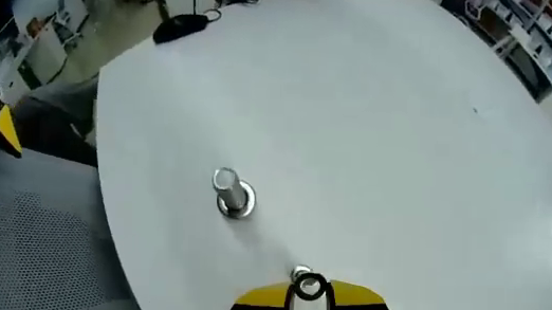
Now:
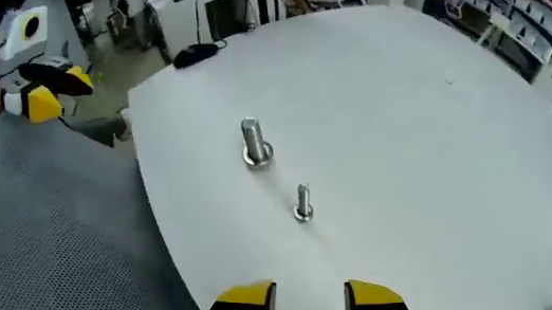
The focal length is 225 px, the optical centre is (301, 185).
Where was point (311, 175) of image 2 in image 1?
[301, 233]
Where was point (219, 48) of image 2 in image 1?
[210, 20]
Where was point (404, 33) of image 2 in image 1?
[430, 35]
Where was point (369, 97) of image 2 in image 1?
[386, 123]
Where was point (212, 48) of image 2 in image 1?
[201, 20]
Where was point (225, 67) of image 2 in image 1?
[212, 48]
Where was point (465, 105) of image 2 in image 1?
[486, 144]
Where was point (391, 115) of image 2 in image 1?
[408, 154]
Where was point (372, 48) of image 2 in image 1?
[395, 49]
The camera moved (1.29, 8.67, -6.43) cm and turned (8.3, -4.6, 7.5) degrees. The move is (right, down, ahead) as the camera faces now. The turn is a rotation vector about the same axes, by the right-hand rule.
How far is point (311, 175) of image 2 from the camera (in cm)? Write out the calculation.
Match in image 1: (301, 233)
Lens distortion: small
With the camera's turn undone = (301, 233) rotated by (-8.3, 4.6, -7.5) degrees = (328, 267)
Disparity in y = 267 − 175 = 92 px
Pixels from centre = 267 − 185 = 82 px
Depth = (focal length × move down − pixels from centre × move ahead) ÷ disparity = (225 × 8.67 − 82 × (-6.43)) ÷ 92 = (1950.75 − (-527.26)) ÷ 92 = 2478.01 ÷ 92 = 26.9 cm
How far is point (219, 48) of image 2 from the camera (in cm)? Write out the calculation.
Match in image 1: (210, 20)
Lens distortion: too large to triangulate
Depth by eye ≈ 45.2 cm
